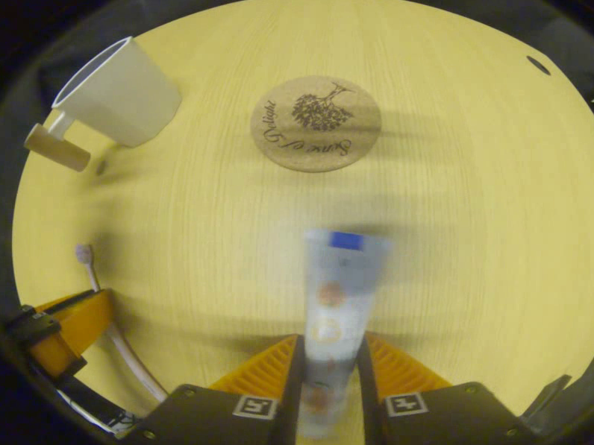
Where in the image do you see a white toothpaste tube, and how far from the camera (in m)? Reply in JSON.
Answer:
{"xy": [335, 294], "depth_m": 0.109}

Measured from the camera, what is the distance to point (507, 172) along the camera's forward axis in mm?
136

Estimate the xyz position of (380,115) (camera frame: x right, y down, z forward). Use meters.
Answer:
(0.060, -0.093, 0.157)

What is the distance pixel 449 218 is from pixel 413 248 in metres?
0.04

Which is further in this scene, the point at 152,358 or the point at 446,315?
the point at 152,358

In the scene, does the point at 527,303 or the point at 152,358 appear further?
the point at 152,358

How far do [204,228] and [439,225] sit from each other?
16.3cm

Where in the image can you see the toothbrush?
(130, 355)

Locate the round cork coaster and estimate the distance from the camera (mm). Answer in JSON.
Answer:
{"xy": [316, 124], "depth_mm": 160}

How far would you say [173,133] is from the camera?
18.0 cm

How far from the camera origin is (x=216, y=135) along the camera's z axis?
0.567 feet

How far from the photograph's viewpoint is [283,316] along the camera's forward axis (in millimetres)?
147

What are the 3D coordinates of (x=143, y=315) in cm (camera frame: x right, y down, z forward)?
(-13.6, 8.7, 16.0)

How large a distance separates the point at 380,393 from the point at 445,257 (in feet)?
0.36

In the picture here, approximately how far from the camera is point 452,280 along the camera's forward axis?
134 millimetres

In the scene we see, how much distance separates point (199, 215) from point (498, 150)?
248mm

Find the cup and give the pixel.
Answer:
(119, 94)

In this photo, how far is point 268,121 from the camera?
16.6cm

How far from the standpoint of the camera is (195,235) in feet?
0.53

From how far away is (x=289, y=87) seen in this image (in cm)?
17.0
